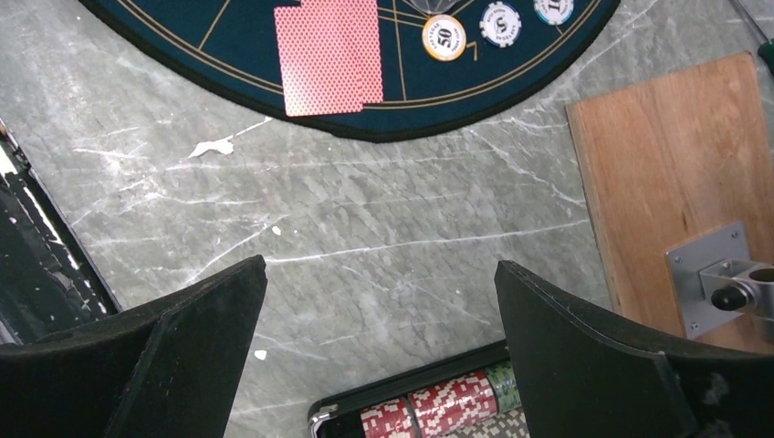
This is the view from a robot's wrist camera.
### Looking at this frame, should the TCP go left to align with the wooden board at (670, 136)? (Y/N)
N

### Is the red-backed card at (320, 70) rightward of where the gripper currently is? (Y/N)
N

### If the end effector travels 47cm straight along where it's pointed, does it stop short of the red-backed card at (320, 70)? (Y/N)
N

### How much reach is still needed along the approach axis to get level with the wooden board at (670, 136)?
around 9.3in

